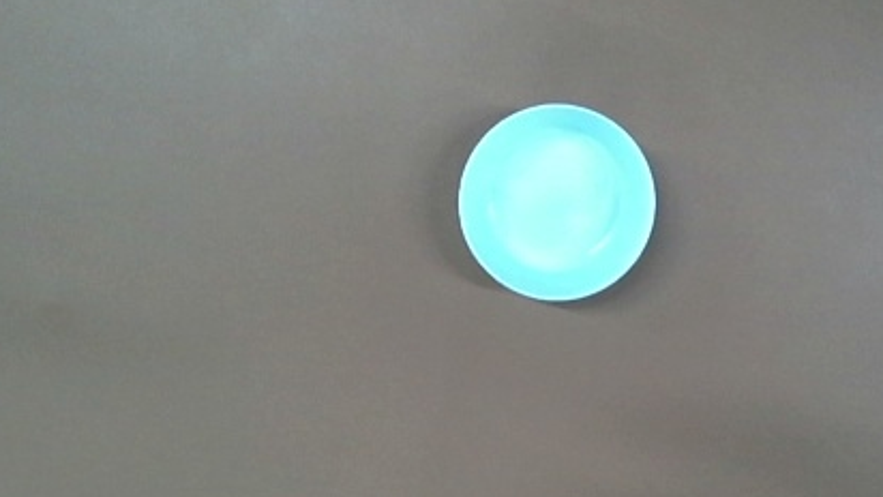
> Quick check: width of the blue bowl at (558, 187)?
12.1 centimeters
